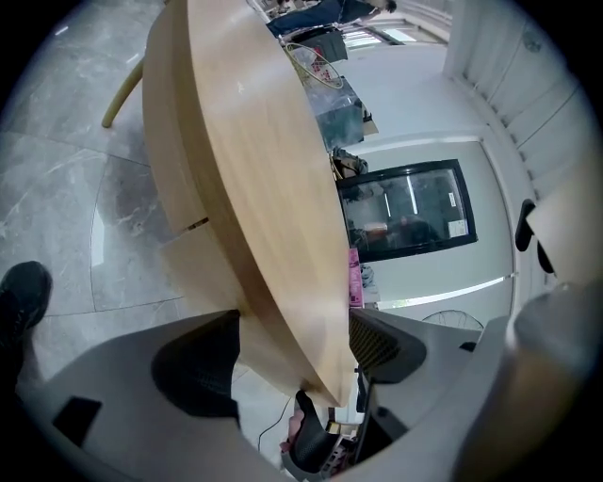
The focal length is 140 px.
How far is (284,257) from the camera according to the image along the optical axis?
0.250 ft

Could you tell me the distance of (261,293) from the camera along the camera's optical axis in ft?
0.190

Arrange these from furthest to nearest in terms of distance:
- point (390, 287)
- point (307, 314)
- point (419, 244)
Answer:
point (390, 287), point (419, 244), point (307, 314)

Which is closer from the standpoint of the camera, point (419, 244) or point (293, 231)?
point (293, 231)

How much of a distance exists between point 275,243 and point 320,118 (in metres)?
1.397

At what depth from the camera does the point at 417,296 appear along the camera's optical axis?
46.81 inches

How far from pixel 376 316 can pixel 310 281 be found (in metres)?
0.049

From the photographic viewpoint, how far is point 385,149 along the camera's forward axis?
1.353 meters

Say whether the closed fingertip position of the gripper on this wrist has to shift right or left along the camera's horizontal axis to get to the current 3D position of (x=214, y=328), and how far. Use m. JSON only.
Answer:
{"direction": "left", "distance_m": 0.048}

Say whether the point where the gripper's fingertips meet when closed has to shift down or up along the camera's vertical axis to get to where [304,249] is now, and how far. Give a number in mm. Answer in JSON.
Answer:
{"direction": "up", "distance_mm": 47}

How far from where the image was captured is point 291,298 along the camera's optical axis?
7.2cm

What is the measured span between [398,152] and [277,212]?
1963 mm

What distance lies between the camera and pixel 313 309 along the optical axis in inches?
3.80

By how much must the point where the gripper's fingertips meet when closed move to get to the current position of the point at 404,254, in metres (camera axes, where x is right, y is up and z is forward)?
(0.434, -0.007, 0.399)

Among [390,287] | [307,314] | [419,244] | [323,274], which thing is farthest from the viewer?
[390,287]

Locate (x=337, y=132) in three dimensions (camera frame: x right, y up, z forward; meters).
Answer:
(0.379, 1.045, 1.149)

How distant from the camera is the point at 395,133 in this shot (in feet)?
3.802

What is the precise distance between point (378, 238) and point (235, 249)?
2.056 feet

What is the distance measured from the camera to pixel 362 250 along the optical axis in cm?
58.5

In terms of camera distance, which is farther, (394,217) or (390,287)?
(390,287)

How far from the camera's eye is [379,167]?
1.388 m

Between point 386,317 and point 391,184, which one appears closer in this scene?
point 386,317

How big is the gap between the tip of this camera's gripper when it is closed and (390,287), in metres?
1.625

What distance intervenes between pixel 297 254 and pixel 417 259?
1.703m

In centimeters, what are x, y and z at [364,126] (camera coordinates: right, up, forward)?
(73.4, 127.6, 125.2)

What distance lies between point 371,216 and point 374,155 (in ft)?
4.389

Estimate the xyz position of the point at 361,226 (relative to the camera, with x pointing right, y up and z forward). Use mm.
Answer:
(282, 63, 605)
